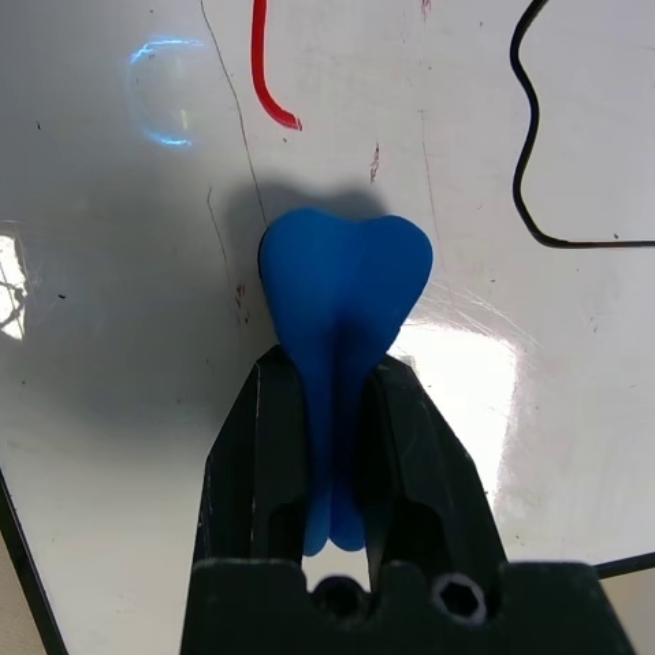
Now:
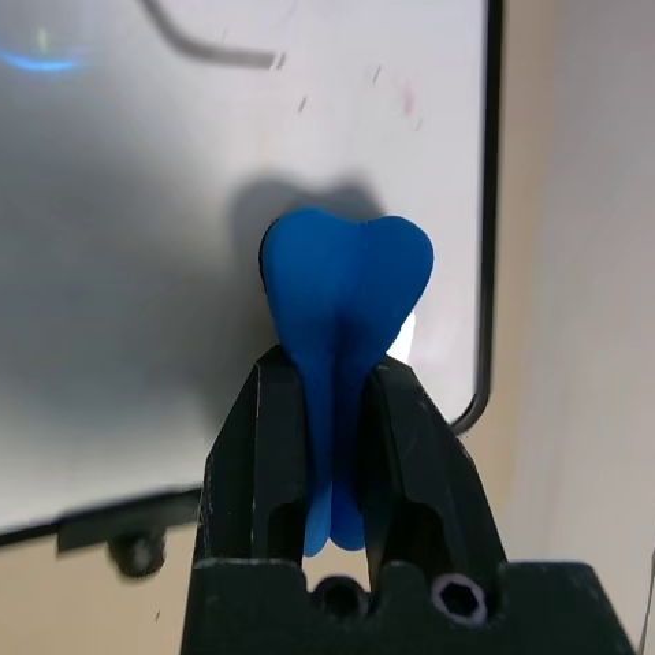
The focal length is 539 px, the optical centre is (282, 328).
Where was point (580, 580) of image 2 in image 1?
on the gripper
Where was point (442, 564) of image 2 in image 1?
on the gripper
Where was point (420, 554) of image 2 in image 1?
on the gripper
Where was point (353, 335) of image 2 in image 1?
moved
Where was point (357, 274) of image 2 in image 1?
moved
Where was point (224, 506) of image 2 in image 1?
on the gripper
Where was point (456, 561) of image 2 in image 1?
on the gripper
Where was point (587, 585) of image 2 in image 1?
on the gripper
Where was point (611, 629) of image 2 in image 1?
on the gripper
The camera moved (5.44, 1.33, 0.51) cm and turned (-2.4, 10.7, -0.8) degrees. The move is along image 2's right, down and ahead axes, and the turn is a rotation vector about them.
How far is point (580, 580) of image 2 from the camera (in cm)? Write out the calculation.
Match in image 1: it moves with the camera, so can't triangulate
Depth: about 6.5 cm
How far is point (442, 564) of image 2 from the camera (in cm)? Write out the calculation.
Match in image 1: it moves with the camera, so can't triangulate
Depth: about 7.4 cm
